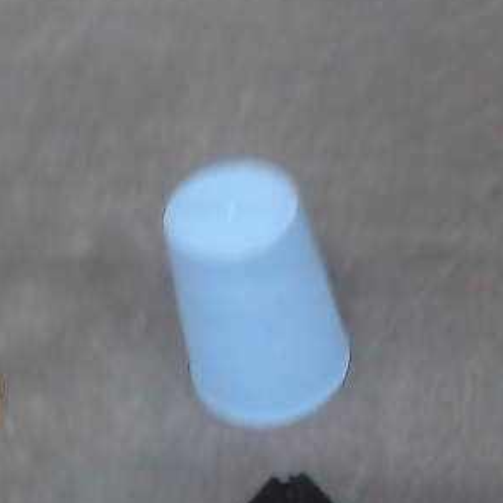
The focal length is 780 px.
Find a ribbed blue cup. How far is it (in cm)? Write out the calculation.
Pixel: (266, 340)
Edge pixels: (205, 167), (290, 420)
Size in the image = √((290 - 205)² + (420 - 167)²) = 267 px
True size ≈ 12.8 cm
Distance = focal length × true size / size in the image = 780 × 12.8 / 267 = 37.4 cm
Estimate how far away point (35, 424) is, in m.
0.401
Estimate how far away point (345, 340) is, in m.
0.401
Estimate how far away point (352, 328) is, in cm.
41.6
